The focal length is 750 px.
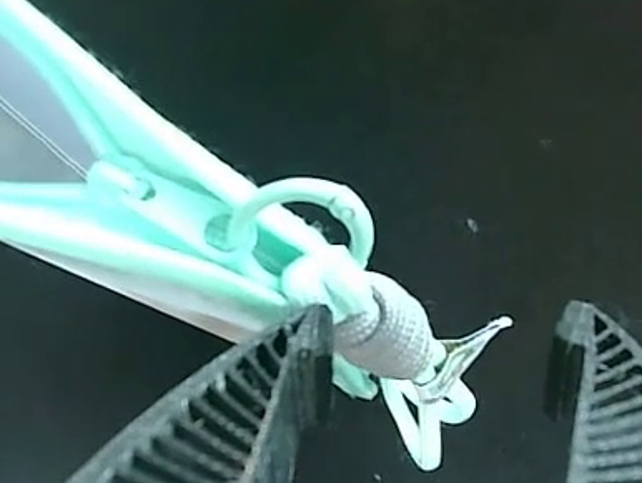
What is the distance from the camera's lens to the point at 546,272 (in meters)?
0.346

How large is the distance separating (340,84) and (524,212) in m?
0.115

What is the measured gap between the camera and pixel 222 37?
1.316ft

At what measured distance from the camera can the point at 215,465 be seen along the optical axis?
9.8 cm

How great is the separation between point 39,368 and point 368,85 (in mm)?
206

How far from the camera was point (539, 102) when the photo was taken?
1.235 ft

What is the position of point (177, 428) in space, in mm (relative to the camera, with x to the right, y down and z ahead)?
(-19, 25, 104)

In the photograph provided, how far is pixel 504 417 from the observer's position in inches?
12.77

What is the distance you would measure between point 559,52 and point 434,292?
145 millimetres

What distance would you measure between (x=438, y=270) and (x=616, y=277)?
82mm

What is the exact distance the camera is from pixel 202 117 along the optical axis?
38.3 cm

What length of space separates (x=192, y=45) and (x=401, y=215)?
0.146m

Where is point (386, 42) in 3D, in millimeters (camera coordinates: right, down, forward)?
(35, -106, 394)

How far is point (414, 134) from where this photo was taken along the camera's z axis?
1.237 ft

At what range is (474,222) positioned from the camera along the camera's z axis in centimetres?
35.8

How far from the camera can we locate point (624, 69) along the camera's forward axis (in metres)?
0.374

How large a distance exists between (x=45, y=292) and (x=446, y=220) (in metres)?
0.186

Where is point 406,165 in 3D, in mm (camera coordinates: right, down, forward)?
(42, -38, 370)
